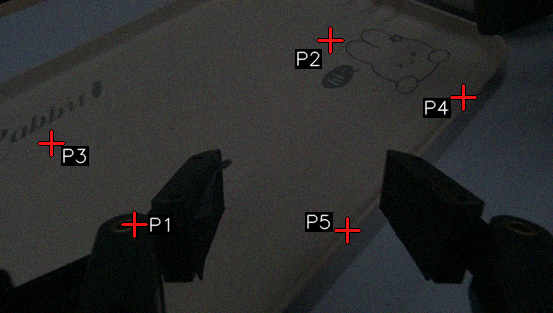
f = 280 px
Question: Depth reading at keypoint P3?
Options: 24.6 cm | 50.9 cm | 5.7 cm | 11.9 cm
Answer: 24.6 cm

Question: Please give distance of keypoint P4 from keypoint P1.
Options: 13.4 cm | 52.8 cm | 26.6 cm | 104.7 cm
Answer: 26.6 cm

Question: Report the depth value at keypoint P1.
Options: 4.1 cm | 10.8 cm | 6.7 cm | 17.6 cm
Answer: 6.7 cm

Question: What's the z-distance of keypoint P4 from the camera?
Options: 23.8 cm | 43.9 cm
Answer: 23.8 cm

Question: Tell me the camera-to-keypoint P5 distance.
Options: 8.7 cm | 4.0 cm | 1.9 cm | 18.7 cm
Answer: 18.7 cm

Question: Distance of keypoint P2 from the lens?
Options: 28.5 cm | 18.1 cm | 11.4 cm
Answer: 28.5 cm

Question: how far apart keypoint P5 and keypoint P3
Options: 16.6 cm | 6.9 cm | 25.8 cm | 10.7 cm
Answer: 25.8 cm

